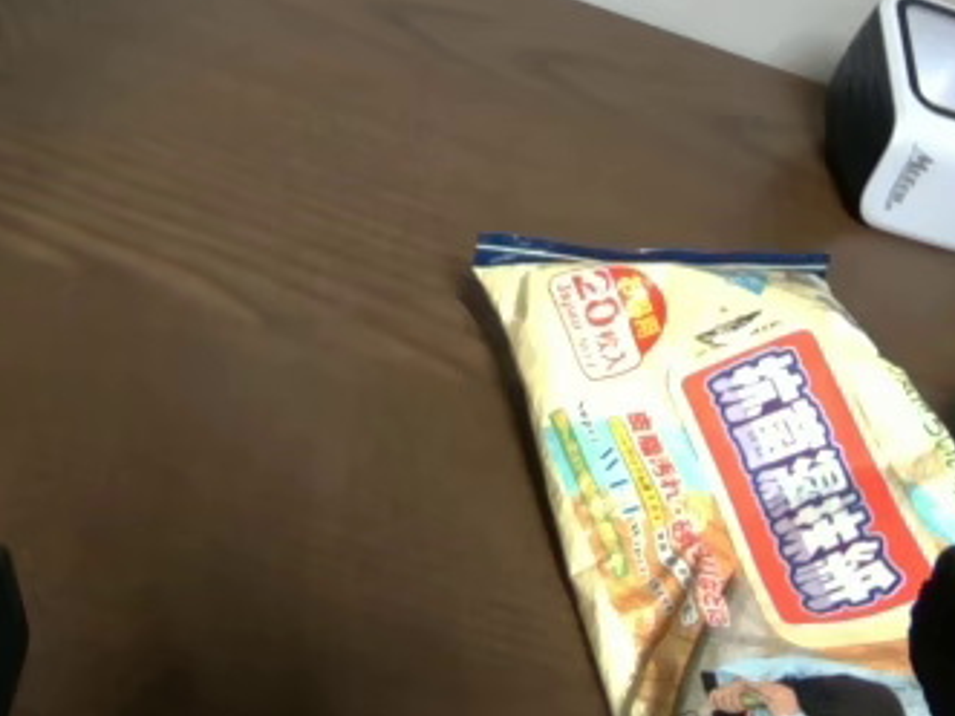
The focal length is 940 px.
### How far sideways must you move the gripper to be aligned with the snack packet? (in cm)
8.5 centimeters right

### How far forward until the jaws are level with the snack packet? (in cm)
14.1 centimeters

